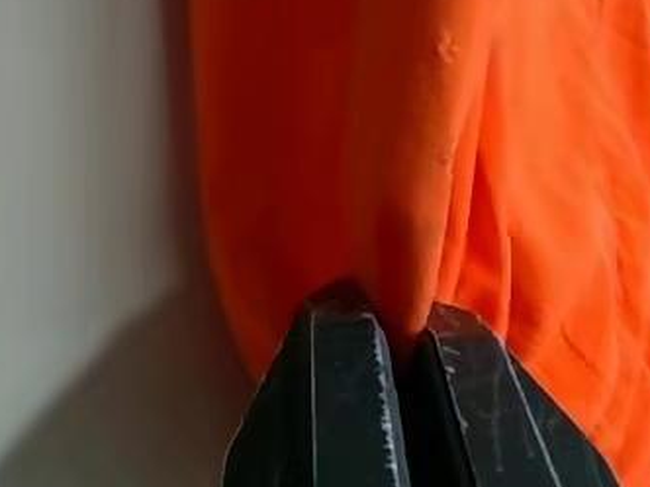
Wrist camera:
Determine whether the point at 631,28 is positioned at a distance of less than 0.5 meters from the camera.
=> Yes
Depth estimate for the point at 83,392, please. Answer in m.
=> 0.099 meters
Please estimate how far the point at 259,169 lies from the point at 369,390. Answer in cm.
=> 4.3 centimeters
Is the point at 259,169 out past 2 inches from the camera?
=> Yes
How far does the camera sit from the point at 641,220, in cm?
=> 19.1 centimeters
